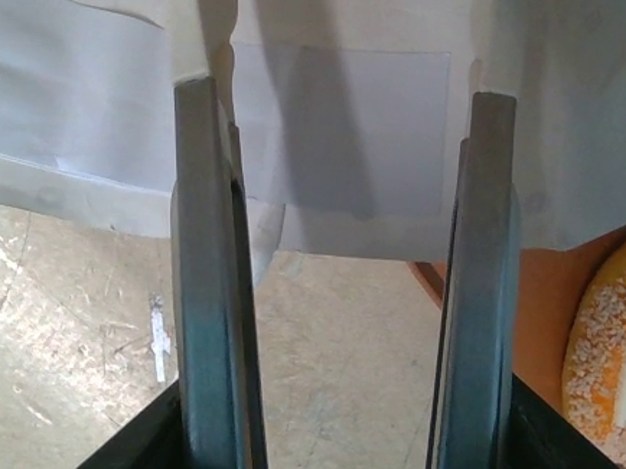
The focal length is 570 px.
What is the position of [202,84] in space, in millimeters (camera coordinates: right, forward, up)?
(-18, 92, 25)

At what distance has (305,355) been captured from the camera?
249mm

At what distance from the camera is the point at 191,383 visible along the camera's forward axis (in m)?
0.08

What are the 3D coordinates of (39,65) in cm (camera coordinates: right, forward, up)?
(-9.1, 18.8, 5.6)

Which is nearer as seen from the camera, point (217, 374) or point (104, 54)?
point (217, 374)

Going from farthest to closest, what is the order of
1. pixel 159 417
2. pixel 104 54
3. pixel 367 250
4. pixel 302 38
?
pixel 367 250 > pixel 302 38 > pixel 104 54 > pixel 159 417

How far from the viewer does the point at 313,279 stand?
240mm

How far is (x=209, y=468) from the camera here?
3.02 inches

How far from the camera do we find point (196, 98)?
0.09m

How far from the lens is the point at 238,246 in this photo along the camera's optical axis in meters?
0.09

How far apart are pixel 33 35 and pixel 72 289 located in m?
0.09

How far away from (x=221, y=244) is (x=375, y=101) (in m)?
0.15

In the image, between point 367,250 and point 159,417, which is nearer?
point 159,417

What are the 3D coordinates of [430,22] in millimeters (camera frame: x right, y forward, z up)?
(46, 216, 84)

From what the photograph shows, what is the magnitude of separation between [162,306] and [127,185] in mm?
52

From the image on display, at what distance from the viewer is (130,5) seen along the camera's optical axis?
0.630ft

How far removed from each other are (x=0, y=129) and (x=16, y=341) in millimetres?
81

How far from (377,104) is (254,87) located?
0.05 m

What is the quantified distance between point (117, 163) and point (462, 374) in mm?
158

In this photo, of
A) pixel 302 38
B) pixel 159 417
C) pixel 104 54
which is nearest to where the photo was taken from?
pixel 159 417

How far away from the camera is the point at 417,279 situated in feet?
0.82

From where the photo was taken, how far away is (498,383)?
7.7cm
